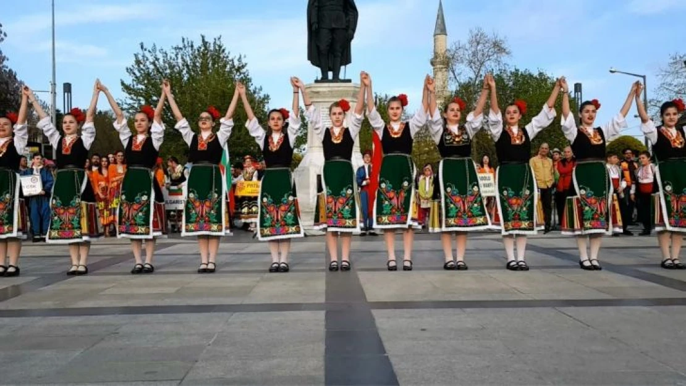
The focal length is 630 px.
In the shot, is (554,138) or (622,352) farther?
(554,138)

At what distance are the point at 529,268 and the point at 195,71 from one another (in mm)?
35104

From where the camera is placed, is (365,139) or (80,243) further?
(365,139)

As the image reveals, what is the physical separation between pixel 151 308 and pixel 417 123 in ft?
12.3

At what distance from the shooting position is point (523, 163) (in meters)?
7.59

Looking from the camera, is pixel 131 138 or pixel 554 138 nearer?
pixel 131 138

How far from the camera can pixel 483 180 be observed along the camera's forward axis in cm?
1098

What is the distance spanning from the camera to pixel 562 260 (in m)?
8.66

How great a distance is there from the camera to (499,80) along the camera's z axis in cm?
3988

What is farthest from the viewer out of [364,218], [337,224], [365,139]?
[365,139]

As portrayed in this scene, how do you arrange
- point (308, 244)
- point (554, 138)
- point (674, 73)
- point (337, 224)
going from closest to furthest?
point (337, 224)
point (308, 244)
point (674, 73)
point (554, 138)

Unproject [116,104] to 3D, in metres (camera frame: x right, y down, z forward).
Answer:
(-2.78, -1.09, 7.70)

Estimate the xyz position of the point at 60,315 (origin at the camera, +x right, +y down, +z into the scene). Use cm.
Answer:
(-233, 101, 516)

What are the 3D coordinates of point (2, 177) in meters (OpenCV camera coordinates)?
(-4.17, -0.19, 7.68)

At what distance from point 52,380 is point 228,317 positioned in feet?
5.51

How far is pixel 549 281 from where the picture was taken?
662 centimetres

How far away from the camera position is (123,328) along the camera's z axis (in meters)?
4.57

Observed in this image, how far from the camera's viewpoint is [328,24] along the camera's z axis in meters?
15.7

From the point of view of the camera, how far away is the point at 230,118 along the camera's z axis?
25.2 feet

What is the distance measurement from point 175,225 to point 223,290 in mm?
10702

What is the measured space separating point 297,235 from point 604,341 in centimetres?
429

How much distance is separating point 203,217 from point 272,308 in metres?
2.73

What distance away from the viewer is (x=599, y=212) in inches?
298
